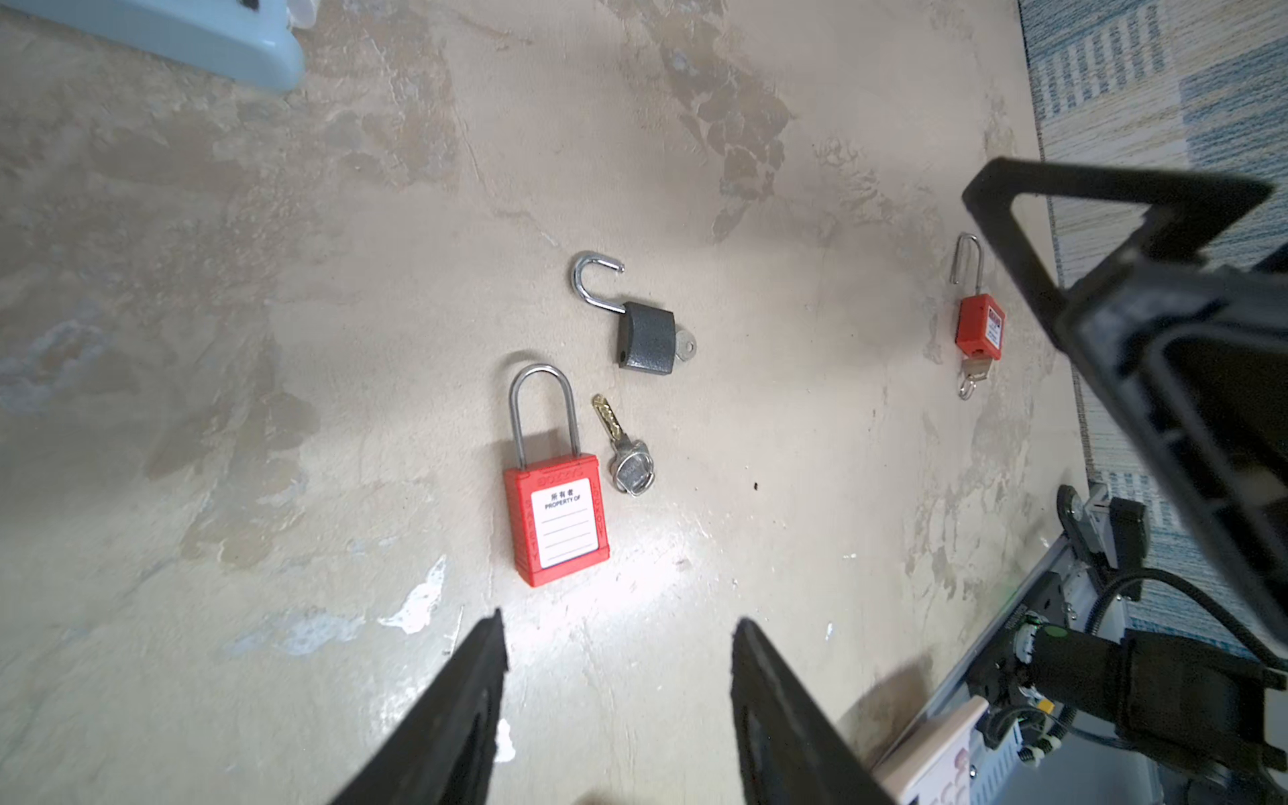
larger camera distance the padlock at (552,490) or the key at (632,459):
the key
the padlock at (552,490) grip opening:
4 centimeters
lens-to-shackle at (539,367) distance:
21 centimeters
